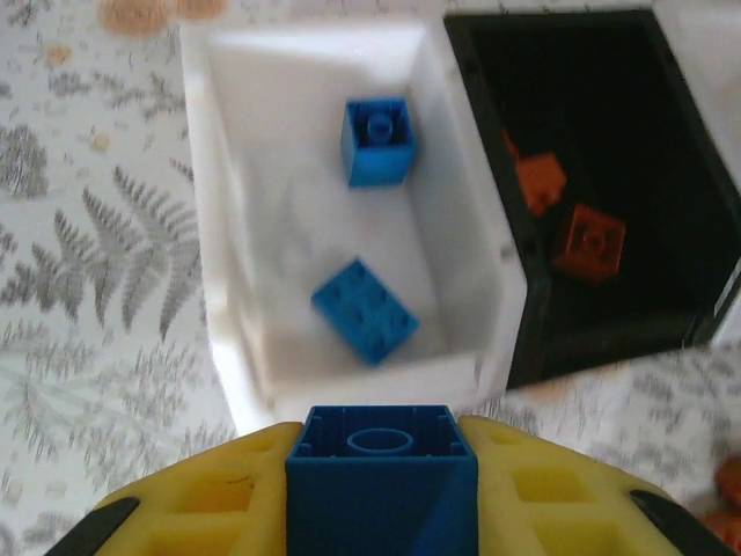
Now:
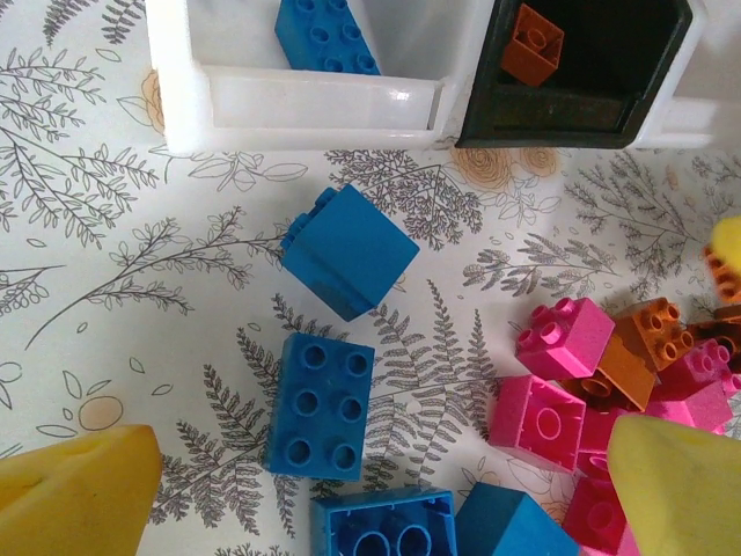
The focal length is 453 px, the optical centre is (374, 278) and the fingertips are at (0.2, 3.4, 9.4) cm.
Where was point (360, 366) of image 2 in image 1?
out of view
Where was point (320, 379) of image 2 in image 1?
out of view
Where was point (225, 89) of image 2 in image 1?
[286, 411]
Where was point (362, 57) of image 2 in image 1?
[397, 316]
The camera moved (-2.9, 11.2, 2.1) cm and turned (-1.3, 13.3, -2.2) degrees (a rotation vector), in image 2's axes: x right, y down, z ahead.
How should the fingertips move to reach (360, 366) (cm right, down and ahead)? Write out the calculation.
Same point in image 1: out of view, so can't triangulate
Depth ≈ 16.7 cm
Right of the camera = (x − centre x) × depth ÷ focal length = (360 − 374) × 16.7 ÷ 453 = -0.5 cm
Down from the camera = (y − centre y) × depth ÷ focal length = (366 − 278) × 16.7 ÷ 453 = 3.2 cm
Offset = (right, down, depth) − fingertips = (-0.5, 3.2, 16.7) − (0.2, 3.4, 9.4) = (-0.7, -0.2, 7.3) cm
Is that point where the fingertips would close? no
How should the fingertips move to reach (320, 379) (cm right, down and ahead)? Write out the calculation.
Same point in image 1: out of view, so can't triangulate
Depth ≈ 16.0 cm
Right of the camera = (x − centre x) × depth ÷ focal length = (320 − 374) × 16.0 ÷ 453 = -1.9 cm
Down from the camera = (y − centre y) × depth ÷ focal length = (379 − 278) × 16.0 ÷ 453 = 3.6 cm
Offset = (right, down, depth) − fingertips = (-1.9, 3.6, 16.0) − (0.2, 3.4, 9.4) = (-2.1, 0.2, 6.6) cm
Is that point where the fingertips would close? no
